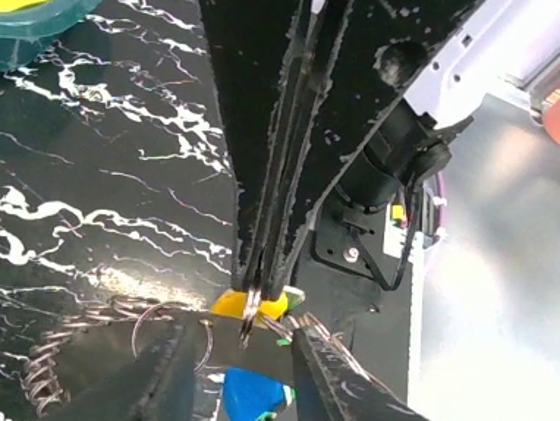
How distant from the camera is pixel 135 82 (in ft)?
1.830

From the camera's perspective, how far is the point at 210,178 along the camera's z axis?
53.3 cm

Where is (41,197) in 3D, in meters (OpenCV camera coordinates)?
(-0.192, -0.011, 0.455)

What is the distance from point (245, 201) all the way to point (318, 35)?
40 mm

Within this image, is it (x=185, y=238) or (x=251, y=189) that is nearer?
(x=251, y=189)

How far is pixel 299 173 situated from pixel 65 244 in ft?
1.204

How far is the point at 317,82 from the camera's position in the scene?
10.4 centimetres

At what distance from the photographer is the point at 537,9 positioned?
1.263 ft

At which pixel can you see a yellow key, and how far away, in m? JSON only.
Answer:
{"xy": [249, 302], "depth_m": 0.150}

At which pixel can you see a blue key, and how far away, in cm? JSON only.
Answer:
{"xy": [255, 393], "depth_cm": 17.6}

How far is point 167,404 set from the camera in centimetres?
10.5

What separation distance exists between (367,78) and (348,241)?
453mm

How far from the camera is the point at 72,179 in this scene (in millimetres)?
475

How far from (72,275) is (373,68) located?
1.256ft

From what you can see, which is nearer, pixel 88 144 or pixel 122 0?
pixel 88 144

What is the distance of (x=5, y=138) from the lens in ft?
1.540

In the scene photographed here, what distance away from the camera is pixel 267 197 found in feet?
0.410

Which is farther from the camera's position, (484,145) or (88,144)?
(484,145)

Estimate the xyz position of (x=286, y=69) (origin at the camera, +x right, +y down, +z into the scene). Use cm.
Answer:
(0.1, -2.4, 10.1)
